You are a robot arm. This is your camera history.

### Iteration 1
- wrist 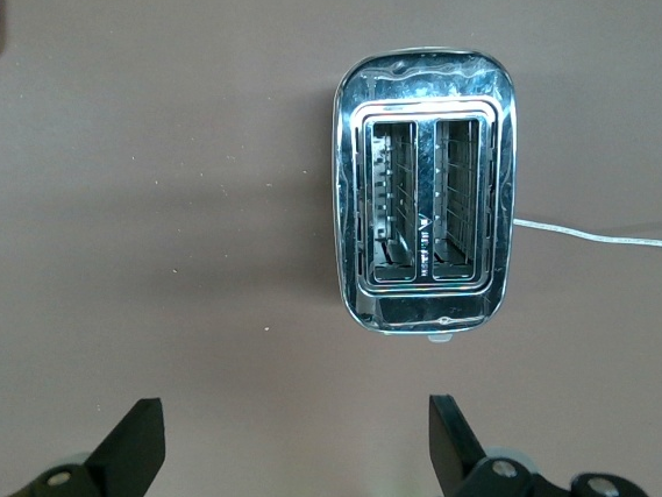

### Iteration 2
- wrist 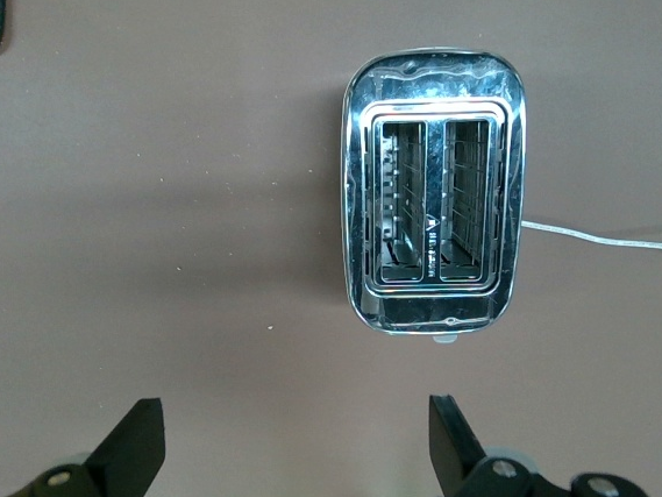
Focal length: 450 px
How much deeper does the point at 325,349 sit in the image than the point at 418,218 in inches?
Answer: 8.3
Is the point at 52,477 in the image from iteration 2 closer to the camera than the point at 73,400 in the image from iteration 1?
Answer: yes
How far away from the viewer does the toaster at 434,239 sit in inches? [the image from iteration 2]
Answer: 15.7
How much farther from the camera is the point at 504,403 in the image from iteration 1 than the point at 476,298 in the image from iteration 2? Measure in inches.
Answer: 9.0
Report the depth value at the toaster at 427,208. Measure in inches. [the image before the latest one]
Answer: 15.4
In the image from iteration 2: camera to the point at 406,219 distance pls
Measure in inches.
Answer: 17.5
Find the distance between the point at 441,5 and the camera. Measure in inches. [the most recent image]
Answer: 20.2
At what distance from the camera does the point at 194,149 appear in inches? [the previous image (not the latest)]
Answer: 22.0
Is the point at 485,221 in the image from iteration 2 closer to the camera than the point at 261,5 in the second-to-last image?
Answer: yes
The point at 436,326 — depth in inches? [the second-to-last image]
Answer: 16.3
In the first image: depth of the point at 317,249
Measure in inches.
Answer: 23.1
